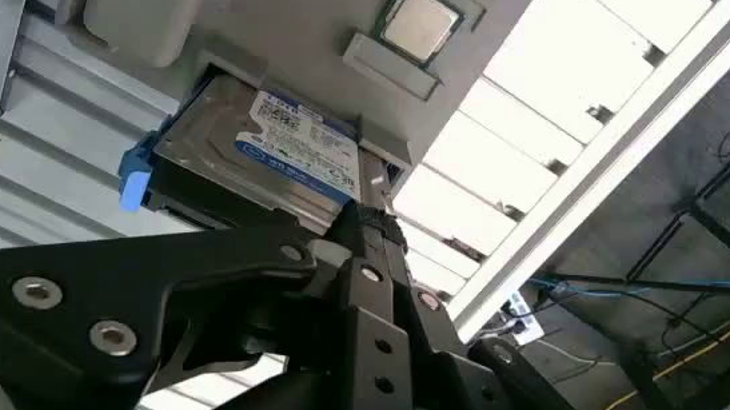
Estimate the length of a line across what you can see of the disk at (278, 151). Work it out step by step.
Physical size ≈ 8.2 cm
Edge pixels: (187, 108), (360, 191)
Apparent size = sqrt((360 - 187)^2 + (191 - 108)^2) = 192 px
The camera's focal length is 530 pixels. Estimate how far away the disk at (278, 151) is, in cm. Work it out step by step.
Distance = focal length * physical size / apparent size = 530 * 8.2 / 192 = 22.6 cm
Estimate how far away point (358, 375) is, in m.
0.082
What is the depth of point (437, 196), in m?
0.355
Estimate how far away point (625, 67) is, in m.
0.308
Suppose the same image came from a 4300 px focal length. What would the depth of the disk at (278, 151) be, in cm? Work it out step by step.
Distance = focal length * physical size / apparent size = 4300 * 8.2 / 192 = 183.6 cm
